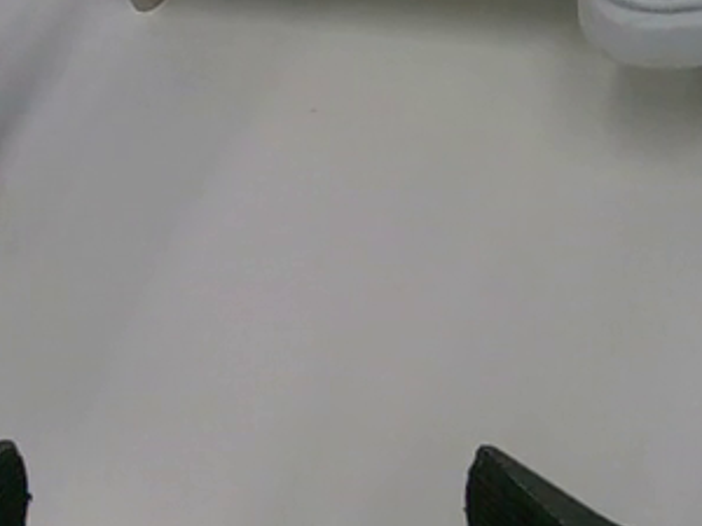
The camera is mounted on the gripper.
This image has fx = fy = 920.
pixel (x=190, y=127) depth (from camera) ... 0.49 m.
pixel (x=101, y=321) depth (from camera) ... 0.43 m.
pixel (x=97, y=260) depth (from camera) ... 0.45 m.
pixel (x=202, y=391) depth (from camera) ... 0.39 m.
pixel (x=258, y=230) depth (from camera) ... 0.43 m.
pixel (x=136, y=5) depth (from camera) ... 0.56 m.
